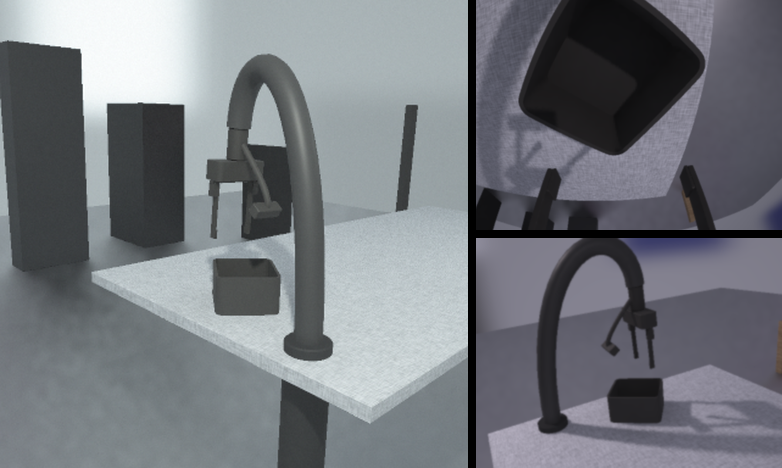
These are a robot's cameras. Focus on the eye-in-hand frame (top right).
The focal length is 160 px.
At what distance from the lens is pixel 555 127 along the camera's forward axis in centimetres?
16.1

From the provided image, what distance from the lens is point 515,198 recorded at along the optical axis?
1.715 m

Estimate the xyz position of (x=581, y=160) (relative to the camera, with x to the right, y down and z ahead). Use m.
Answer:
(-0.103, 0.098, 0.320)

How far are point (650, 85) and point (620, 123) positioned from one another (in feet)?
0.233

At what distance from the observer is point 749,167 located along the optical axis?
5.566ft

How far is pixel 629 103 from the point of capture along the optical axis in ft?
0.790

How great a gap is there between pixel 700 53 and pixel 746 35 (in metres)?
1.029

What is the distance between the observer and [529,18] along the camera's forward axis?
0.505ft

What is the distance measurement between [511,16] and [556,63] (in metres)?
0.104

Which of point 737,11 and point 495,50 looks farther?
point 737,11

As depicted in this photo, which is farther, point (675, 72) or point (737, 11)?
point (737, 11)

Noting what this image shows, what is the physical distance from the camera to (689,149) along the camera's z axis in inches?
49.86

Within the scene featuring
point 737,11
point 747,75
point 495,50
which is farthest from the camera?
point 747,75

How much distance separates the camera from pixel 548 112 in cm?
16.6

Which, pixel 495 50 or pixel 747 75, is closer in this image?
pixel 495 50

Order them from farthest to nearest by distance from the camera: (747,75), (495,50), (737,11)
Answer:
(747,75) → (737,11) → (495,50)

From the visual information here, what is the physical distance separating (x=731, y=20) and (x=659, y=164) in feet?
3.053

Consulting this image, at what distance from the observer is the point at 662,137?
11.84 inches

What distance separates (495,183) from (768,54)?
1752 mm

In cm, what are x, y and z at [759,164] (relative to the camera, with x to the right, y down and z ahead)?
(200.9, 72.3, 173.5)

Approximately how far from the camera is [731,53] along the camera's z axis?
80.3 cm

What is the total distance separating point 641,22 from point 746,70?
109.4cm

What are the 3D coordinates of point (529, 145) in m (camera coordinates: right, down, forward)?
(-0.212, 0.064, 0.284)
